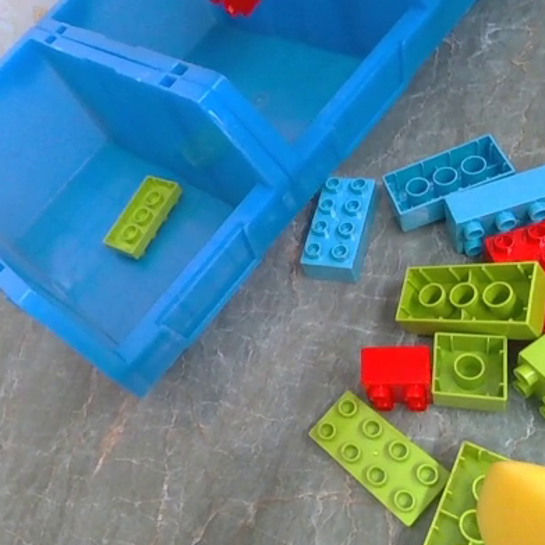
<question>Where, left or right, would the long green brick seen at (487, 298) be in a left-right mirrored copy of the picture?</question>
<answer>left</answer>
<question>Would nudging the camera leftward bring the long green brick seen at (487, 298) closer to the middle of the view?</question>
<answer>no</answer>
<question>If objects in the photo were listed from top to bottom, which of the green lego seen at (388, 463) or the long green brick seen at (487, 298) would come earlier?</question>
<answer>the long green brick</answer>
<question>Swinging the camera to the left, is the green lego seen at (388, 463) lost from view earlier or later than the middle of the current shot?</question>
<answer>earlier</answer>
